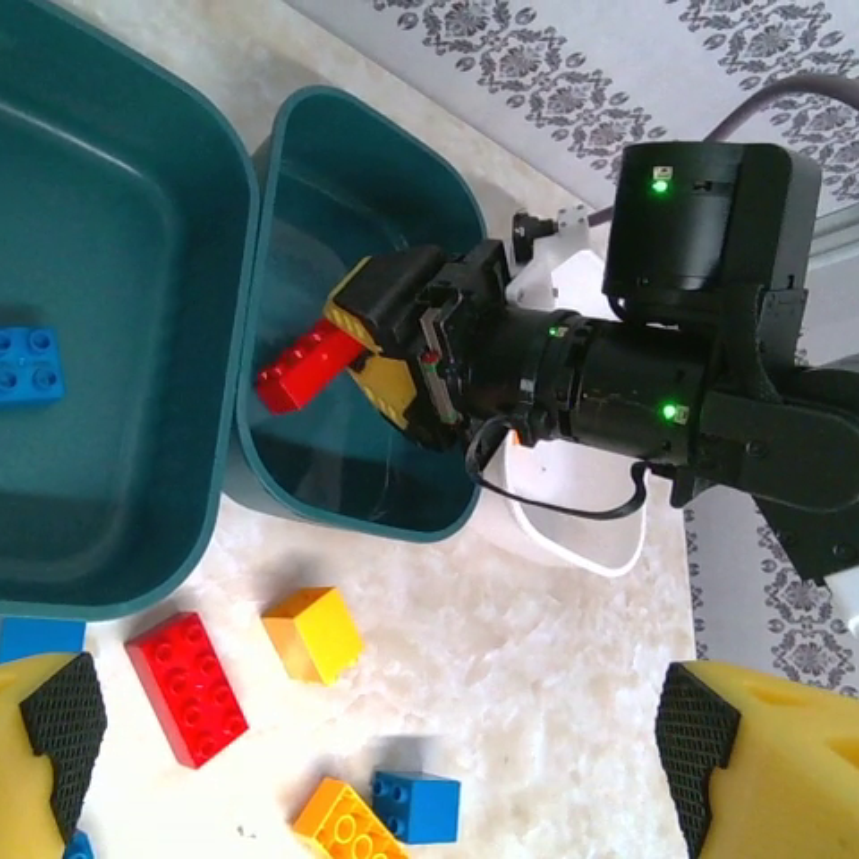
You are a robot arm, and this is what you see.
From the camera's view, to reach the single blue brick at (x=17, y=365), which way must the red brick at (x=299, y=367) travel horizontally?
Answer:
left
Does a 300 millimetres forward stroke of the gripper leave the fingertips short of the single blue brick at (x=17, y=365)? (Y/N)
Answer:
N
